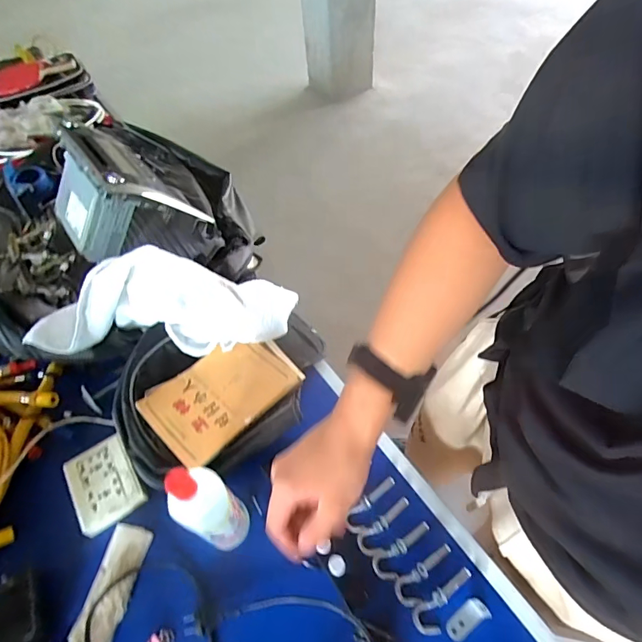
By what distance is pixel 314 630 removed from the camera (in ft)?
1.643

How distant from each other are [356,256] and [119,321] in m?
1.396

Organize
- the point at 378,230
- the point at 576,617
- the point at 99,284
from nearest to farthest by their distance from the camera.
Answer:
1. the point at 576,617
2. the point at 99,284
3. the point at 378,230

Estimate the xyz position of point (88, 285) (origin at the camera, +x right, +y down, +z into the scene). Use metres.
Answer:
(-0.367, -0.057, 0.678)

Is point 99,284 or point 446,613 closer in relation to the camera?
point 446,613

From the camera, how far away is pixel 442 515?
57.0 cm

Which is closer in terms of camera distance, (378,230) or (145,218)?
(145,218)

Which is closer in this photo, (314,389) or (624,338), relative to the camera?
(624,338)

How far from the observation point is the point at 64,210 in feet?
2.703

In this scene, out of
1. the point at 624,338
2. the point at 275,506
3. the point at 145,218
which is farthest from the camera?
the point at 145,218

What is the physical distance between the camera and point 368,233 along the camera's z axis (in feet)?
6.415

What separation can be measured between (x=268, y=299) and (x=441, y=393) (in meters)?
0.330

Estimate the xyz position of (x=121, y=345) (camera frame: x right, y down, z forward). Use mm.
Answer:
(-330, 40, 712)

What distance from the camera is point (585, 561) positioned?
35.5 centimetres

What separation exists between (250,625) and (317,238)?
163.5 centimetres

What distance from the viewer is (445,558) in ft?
1.752

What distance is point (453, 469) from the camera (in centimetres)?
74.6

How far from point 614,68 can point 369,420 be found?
28.7 centimetres

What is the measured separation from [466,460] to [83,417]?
63.5 centimetres

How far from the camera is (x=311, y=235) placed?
6.424 ft

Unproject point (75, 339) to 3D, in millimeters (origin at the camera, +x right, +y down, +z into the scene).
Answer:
(-391, 29, 687)

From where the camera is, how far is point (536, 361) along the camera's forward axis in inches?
14.62

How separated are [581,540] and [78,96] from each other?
58.99 inches
